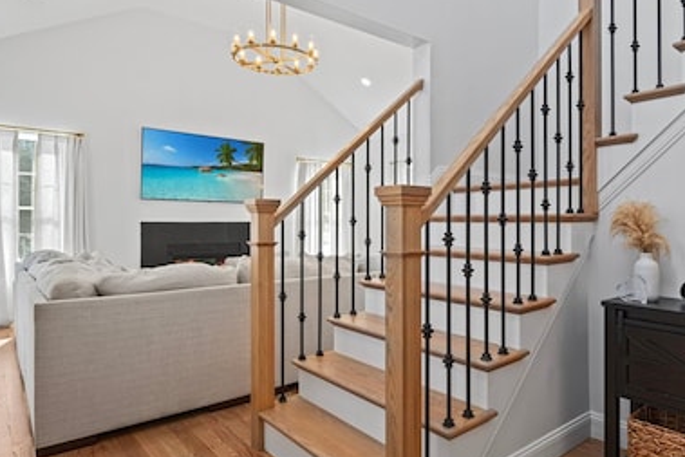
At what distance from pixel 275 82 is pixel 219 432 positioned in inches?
231

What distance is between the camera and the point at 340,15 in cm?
267

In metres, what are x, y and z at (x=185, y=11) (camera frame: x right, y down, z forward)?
(-1.93, -2.76, 6.50)

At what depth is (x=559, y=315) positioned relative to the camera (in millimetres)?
2180

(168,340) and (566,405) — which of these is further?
(168,340)

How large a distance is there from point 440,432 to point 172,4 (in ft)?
20.2

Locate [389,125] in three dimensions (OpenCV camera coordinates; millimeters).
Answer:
(766, -1582, 7448)

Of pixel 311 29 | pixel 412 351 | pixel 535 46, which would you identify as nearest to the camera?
pixel 412 351

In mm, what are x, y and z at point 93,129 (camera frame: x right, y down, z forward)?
(-2890, -1190, 6281)

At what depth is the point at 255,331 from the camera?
259 cm

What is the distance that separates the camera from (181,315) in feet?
9.63

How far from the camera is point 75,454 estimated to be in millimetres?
2641

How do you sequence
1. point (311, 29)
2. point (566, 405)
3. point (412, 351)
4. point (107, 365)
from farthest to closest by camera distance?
1. point (311, 29)
2. point (107, 365)
3. point (566, 405)
4. point (412, 351)

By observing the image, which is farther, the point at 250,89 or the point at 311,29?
the point at 250,89

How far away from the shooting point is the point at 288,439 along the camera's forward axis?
7.49ft

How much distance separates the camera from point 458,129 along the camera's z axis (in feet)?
10.2

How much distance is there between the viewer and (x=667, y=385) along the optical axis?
181 centimetres

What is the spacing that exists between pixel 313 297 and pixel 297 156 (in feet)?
15.9

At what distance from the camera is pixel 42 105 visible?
600cm

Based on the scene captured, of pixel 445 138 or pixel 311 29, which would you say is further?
pixel 311 29

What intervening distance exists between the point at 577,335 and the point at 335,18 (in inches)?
83.5

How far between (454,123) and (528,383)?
170cm

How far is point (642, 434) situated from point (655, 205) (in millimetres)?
1021
